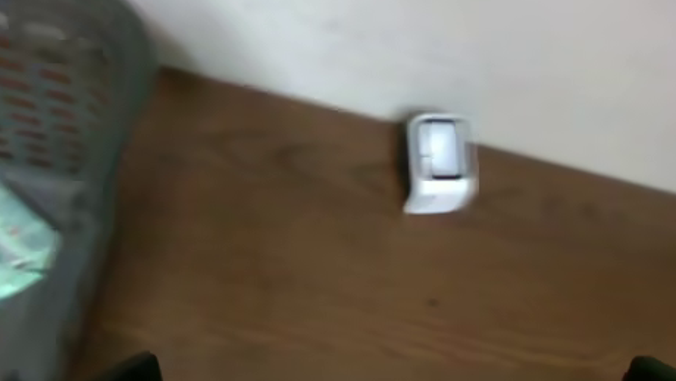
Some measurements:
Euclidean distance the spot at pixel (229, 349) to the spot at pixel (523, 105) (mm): 509
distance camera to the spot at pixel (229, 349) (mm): 530
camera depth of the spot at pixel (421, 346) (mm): 591
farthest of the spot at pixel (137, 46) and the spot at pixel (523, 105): spot at pixel (523, 105)
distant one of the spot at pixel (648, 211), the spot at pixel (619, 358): spot at pixel (648, 211)
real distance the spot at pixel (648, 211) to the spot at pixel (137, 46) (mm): 877
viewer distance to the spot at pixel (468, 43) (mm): 582
